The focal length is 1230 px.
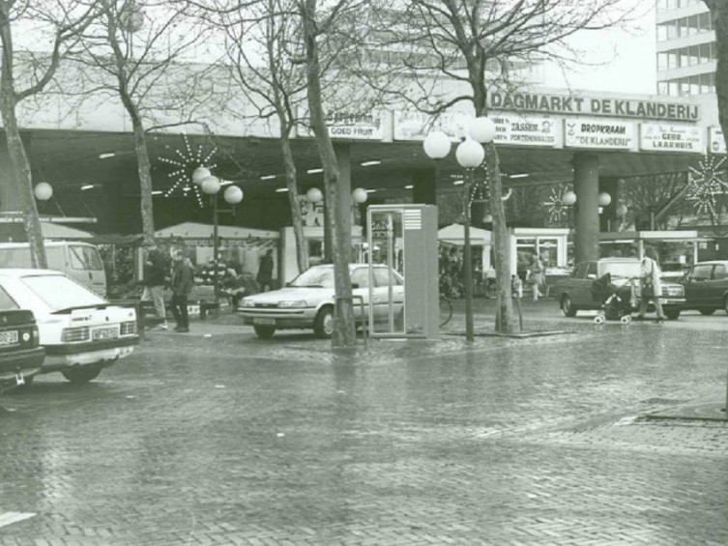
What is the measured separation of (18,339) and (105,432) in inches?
94.0

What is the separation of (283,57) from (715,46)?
21847 millimetres

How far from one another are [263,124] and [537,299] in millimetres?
14538

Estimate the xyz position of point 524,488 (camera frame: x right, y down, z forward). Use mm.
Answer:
(1059, 1423, 8148)

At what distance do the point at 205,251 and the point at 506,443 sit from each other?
32.9 meters

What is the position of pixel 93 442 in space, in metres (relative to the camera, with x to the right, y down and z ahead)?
(-2.33, 1.45, 10.59)

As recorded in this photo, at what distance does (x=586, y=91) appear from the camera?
39.1 meters

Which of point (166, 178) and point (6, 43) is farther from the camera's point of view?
point (166, 178)

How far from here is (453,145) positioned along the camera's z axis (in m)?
36.7

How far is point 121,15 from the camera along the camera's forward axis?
92.4 ft

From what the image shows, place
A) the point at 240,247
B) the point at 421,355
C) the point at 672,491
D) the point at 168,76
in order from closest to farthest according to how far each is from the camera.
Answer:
1. the point at 672,491
2. the point at 421,355
3. the point at 168,76
4. the point at 240,247

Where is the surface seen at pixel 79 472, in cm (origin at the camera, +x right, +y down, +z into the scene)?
(-208, 146, 902)

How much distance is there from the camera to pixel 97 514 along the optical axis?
7431 millimetres

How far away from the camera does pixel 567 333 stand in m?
24.1

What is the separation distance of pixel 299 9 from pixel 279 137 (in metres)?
13.9

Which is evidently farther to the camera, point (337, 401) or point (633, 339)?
point (633, 339)

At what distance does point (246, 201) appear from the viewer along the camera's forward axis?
2393 inches

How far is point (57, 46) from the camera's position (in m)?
22.9

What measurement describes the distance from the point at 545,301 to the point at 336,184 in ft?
77.4

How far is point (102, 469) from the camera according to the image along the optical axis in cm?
913

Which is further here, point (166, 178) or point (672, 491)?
point (166, 178)

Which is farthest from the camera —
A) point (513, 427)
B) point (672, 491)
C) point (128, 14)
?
point (128, 14)

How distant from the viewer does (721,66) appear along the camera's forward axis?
36.0 feet
